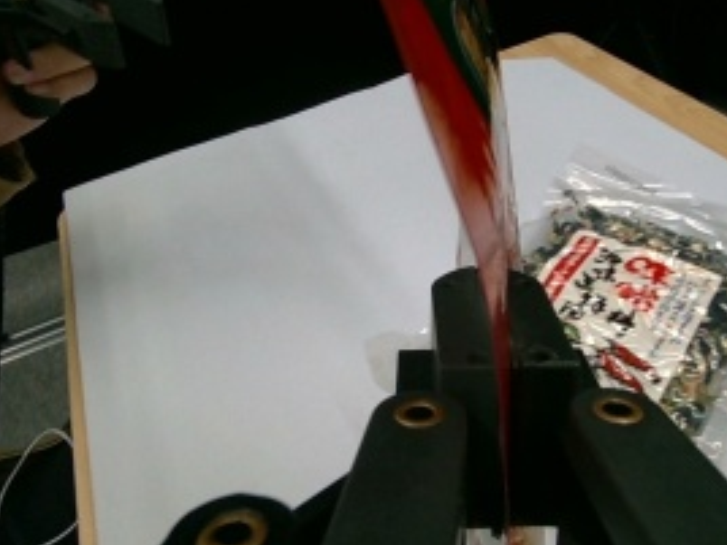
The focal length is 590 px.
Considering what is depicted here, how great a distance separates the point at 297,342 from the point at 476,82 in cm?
33.6

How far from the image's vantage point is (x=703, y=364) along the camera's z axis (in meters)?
0.307

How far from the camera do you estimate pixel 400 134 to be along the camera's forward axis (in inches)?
21.91

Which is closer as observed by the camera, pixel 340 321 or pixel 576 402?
pixel 576 402

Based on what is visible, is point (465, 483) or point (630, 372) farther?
point (630, 372)

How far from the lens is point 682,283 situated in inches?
13.69

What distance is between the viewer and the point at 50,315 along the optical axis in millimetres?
1516

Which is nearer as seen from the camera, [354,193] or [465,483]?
[465,483]

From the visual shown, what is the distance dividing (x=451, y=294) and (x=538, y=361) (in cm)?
2.4

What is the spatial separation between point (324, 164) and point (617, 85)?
308 mm

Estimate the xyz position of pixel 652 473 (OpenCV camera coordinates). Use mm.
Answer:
(30, 21, 57)

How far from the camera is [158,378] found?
0.400m

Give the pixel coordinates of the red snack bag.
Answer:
[457, 112]

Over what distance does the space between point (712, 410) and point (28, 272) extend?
172.7cm

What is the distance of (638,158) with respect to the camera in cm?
46.7

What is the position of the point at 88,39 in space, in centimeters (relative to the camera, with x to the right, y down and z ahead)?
(-12.4, -10.7, 28.5)

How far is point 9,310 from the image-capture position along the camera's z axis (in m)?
1.562

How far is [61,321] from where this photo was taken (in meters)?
1.494
